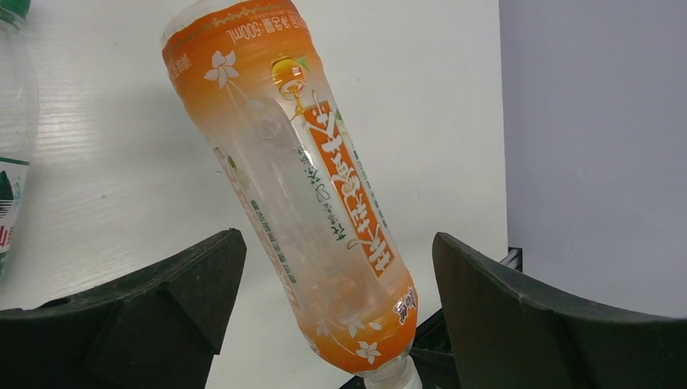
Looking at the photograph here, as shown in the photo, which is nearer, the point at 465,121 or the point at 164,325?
the point at 164,325

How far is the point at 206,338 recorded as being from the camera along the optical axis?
0.11 meters

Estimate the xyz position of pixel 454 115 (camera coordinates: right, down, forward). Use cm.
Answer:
(17.7, -13.8, 58.3)

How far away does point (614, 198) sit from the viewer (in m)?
0.63

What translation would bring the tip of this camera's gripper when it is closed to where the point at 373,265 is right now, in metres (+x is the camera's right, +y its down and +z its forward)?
(0.016, 0.014, 0.012)

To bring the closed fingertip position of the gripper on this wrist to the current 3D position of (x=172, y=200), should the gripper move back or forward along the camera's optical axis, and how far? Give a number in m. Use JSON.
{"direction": "forward", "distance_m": 0.149}

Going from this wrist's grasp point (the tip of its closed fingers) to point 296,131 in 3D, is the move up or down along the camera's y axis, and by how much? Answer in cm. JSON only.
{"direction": "up", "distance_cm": 4.4}

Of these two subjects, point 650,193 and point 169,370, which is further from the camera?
point 650,193

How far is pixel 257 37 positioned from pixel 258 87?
0.02 metres

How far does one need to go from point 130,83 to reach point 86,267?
0.14 metres

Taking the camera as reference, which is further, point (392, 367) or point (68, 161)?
point (68, 161)

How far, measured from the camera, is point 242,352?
1.162 feet

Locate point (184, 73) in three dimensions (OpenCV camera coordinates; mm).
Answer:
(-67, -51, 143)

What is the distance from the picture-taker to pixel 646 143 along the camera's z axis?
0.58m

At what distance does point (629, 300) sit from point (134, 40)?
86.6cm

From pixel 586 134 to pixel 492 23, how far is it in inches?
10.49

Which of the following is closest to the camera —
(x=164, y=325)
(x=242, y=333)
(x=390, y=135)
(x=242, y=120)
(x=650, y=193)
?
(x=164, y=325)

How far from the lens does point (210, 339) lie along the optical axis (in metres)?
0.11

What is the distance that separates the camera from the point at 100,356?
6.5cm

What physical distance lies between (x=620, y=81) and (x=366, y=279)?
65.4 centimetres

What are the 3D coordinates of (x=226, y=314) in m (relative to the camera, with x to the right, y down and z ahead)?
(-0.045, 0.043, 0.129)

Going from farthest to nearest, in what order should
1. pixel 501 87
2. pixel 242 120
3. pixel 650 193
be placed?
pixel 501 87 → pixel 650 193 → pixel 242 120

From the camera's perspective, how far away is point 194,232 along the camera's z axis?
313 mm

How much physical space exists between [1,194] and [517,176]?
0.78 metres

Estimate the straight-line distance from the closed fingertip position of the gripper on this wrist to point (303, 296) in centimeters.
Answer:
3.8

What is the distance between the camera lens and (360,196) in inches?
6.35

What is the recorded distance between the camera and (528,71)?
26.56 inches
